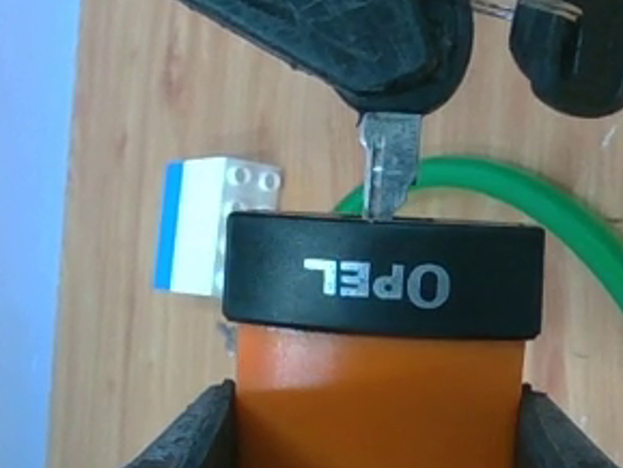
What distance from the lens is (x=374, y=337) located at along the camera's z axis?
0.125 m

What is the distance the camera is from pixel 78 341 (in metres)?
0.623

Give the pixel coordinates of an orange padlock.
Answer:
(380, 397)

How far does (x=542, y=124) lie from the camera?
32.1 centimetres

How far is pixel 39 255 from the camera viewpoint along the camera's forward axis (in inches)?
26.70

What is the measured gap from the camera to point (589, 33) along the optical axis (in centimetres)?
13.5

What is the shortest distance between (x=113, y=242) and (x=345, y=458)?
1.598ft

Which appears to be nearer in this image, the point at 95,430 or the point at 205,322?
the point at 205,322

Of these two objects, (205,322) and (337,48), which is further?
(205,322)

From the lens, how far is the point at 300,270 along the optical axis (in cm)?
12.6

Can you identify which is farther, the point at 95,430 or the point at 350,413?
the point at 95,430

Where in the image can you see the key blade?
(389, 164)

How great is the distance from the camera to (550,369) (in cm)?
30.3

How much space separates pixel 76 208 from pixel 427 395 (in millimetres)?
556

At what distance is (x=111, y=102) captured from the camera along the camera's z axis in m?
0.624

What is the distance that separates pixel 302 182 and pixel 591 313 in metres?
0.178

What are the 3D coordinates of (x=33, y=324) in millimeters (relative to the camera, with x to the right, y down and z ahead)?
(-194, 65, 672)

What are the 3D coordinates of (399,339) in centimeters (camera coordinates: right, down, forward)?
(1.2, 1.4, 12.5)

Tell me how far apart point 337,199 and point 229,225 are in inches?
11.12

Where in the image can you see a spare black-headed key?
[596,5]
